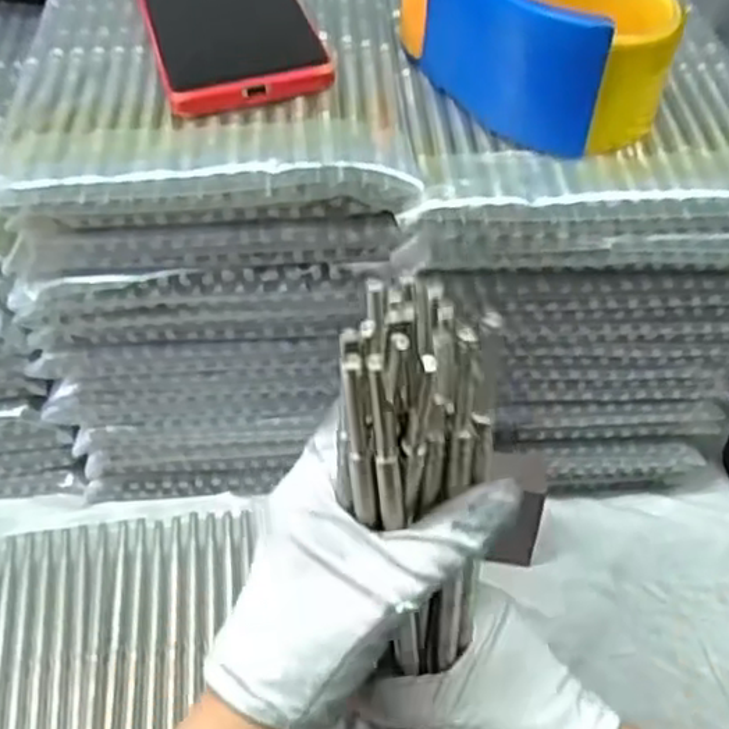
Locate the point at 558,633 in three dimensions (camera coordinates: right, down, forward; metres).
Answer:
(0.106, 0.148, 0.484)

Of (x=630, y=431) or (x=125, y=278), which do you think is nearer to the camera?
(x=125, y=278)

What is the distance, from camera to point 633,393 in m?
0.489

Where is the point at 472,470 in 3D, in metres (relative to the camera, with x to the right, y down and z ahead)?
(0.036, 0.036, 0.299)

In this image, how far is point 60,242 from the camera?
1.392 feet

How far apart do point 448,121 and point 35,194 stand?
0.187 meters

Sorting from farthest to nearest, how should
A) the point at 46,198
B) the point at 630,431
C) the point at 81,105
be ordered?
the point at 630,431
the point at 81,105
the point at 46,198

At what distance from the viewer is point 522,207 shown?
39.2 cm

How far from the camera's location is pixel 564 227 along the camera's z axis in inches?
15.75

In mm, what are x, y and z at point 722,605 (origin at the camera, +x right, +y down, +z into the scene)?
(201, 136, 495)

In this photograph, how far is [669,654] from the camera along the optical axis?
47.4cm

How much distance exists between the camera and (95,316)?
0.450m

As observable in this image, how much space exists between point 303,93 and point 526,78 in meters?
0.100

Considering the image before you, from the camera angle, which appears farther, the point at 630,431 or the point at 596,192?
the point at 630,431

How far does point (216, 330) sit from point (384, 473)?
0.682 feet

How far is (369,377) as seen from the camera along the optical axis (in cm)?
25.4

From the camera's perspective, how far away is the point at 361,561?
29.6 centimetres

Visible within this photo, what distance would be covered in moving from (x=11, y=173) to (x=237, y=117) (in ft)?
0.328

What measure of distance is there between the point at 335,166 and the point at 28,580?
0.940ft

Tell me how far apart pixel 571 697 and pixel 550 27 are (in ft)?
0.921

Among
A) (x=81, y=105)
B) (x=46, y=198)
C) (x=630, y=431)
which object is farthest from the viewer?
(x=630, y=431)

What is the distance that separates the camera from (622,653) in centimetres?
47.5
